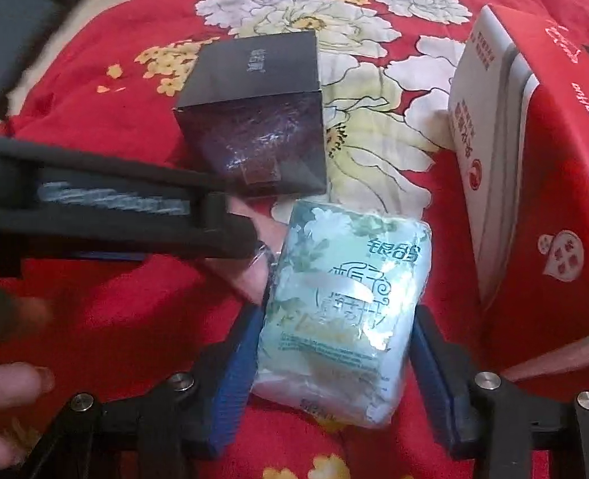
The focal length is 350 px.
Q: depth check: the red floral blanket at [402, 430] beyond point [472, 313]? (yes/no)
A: no
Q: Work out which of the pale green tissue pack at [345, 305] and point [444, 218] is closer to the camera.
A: the pale green tissue pack at [345, 305]
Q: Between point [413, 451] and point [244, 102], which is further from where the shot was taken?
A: point [244, 102]
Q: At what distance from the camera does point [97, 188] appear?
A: 0.073 meters
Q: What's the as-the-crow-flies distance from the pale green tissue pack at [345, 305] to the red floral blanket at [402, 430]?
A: 0.062 meters
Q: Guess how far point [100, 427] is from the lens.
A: 0.065 meters
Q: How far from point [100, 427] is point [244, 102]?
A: 0.143 meters
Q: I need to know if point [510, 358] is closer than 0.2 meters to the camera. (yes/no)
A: yes
